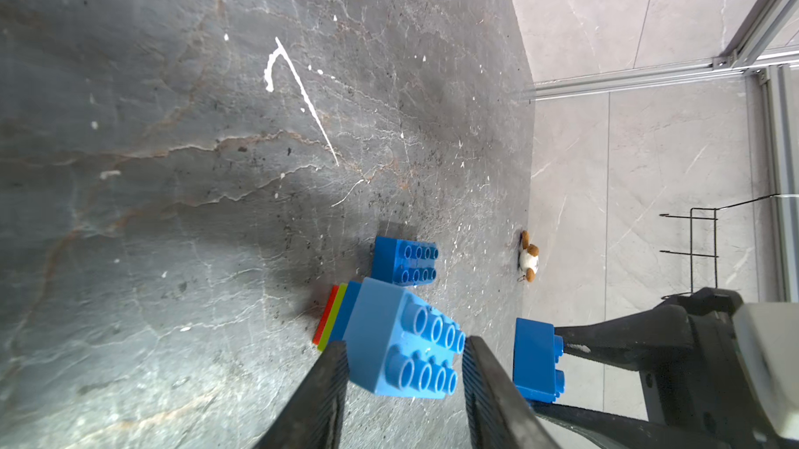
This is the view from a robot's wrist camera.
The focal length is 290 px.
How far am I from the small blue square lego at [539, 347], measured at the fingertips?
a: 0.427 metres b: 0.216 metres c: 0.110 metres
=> c
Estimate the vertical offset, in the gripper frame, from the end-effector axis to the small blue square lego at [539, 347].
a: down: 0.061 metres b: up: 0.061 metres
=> a
